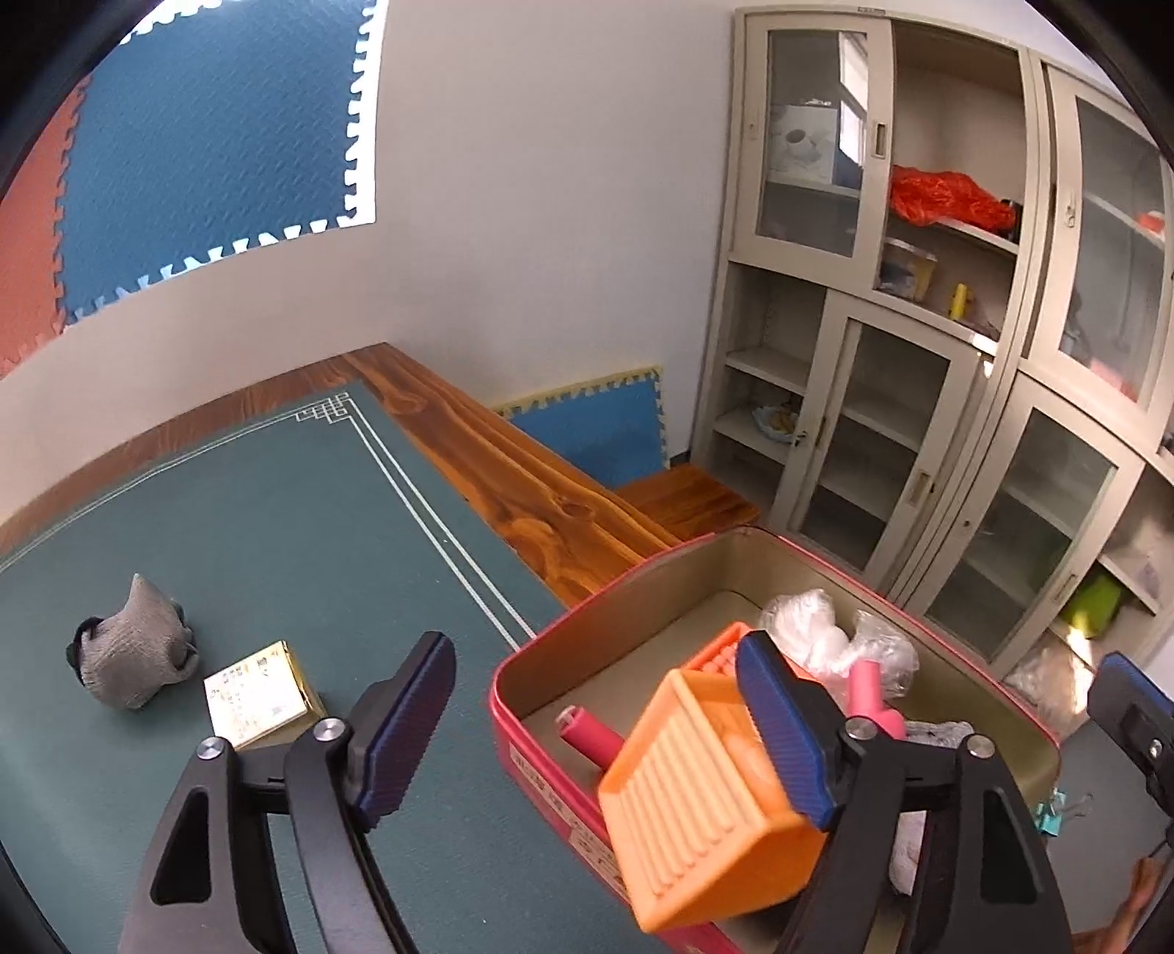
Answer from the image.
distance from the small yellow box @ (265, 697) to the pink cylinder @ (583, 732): 13.7 cm
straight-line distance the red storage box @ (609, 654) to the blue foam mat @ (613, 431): 98.3 cm
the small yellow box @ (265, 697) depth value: 14.5 cm
